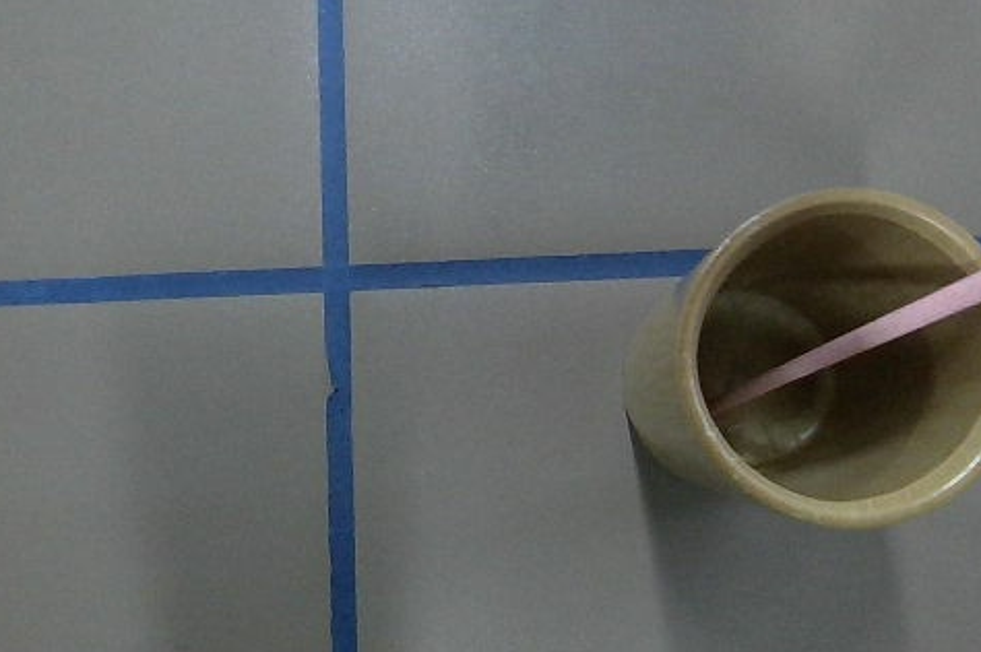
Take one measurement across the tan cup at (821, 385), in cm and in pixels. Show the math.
Real size: about 8.2 cm
Endpoints: (777, 510), (891, 194)
Size in the image = sqrt((891 - 777)^2 + (510 - 194)^2) = 336 px
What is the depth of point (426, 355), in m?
0.37
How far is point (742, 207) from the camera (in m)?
0.36
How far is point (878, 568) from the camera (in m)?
0.35
